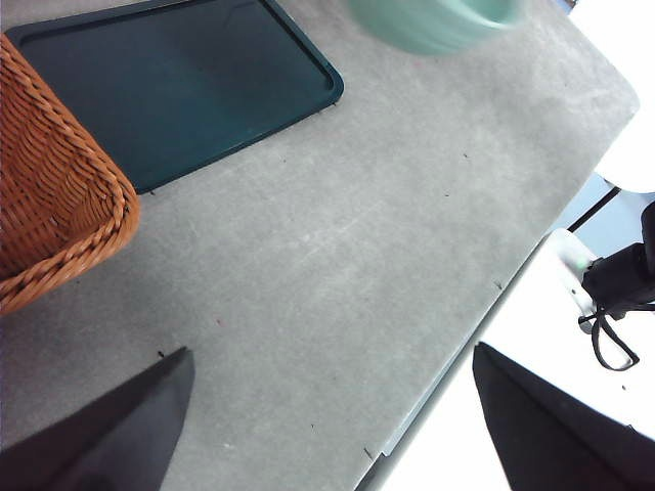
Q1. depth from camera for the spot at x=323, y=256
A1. ~392 mm

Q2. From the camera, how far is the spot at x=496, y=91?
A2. ~626 mm

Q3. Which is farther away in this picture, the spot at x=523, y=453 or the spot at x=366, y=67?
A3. the spot at x=366, y=67

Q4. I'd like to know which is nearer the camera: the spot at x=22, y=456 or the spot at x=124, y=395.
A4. the spot at x=22, y=456

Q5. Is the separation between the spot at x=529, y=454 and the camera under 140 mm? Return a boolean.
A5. true

